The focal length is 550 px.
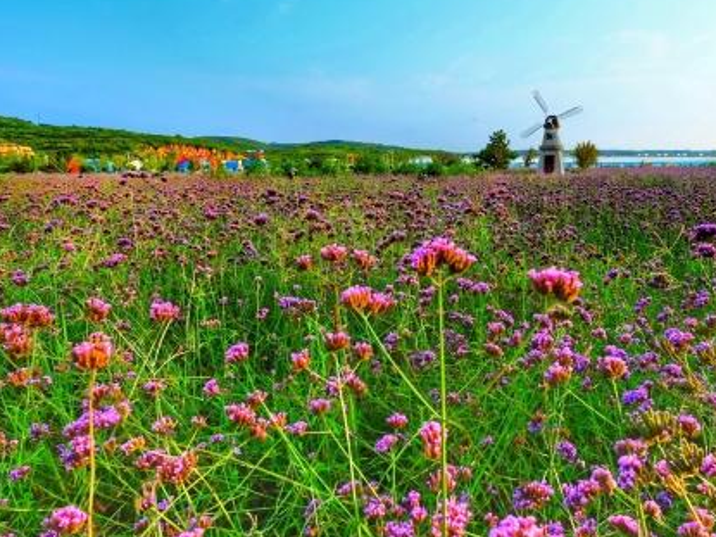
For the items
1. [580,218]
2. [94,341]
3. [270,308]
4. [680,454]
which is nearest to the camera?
[680,454]

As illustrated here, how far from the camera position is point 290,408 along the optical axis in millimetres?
3240

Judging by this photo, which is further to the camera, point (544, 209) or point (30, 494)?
point (544, 209)

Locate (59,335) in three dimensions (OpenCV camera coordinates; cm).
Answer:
(-204, 47, 428)

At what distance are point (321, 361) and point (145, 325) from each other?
5.70ft

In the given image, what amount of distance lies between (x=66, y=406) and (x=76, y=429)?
115 cm

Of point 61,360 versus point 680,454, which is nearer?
point 680,454

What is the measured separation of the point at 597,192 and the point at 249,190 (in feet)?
23.2

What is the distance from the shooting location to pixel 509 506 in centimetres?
236

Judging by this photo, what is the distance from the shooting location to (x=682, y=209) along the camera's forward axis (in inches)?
294

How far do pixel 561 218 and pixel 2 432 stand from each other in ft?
23.2

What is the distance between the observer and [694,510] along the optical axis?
1.41 metres

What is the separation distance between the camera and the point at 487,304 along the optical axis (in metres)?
4.67

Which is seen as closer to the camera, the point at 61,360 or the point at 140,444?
the point at 140,444

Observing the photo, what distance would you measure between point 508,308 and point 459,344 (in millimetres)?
1213

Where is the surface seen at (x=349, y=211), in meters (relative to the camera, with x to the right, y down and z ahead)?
(-0.08, -0.81, 7.96)

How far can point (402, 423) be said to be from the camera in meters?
2.62

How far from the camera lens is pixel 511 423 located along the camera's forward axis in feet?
9.37

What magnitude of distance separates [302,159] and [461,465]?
77.8 ft

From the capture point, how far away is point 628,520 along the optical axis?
5.31 feet

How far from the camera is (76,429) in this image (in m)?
2.56

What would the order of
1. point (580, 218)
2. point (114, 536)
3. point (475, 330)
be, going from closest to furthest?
point (114, 536) < point (475, 330) < point (580, 218)

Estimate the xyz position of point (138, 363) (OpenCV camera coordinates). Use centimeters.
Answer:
(-135, 60, 379)
